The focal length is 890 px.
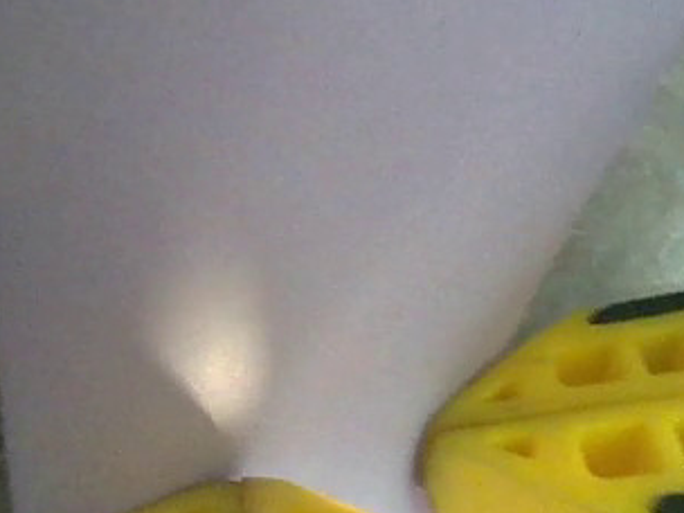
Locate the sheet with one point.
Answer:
(257, 109)

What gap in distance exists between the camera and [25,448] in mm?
86

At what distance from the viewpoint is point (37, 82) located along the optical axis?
0.07m

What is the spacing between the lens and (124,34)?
7.6 cm

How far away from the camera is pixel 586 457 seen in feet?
0.46

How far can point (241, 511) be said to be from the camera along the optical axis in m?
0.08

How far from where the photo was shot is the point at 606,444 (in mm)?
140

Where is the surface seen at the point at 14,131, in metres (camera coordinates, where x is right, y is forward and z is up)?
(-0.029, 0.074, 0.011)

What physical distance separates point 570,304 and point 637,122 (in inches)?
1.56

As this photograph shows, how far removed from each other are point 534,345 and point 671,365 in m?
0.02

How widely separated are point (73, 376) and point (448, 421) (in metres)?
0.08

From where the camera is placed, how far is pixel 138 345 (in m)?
0.09

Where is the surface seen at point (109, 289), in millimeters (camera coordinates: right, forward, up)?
(-23, 84, -3)

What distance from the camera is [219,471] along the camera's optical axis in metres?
0.10

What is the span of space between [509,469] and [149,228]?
0.07m
